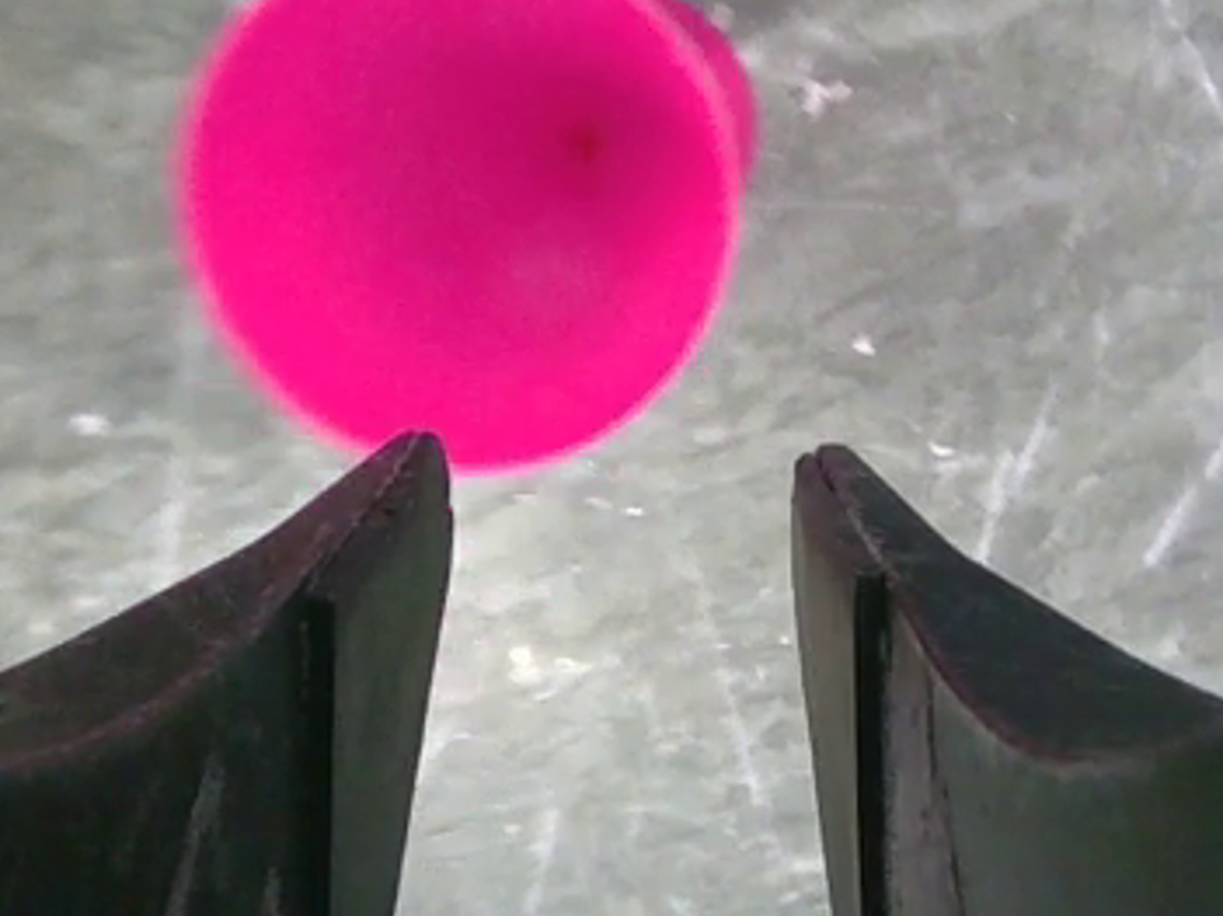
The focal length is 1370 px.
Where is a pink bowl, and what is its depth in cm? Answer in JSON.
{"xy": [374, 224], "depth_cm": 24.4}
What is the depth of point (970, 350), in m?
0.368
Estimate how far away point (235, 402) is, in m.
0.391
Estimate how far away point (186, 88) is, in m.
0.374
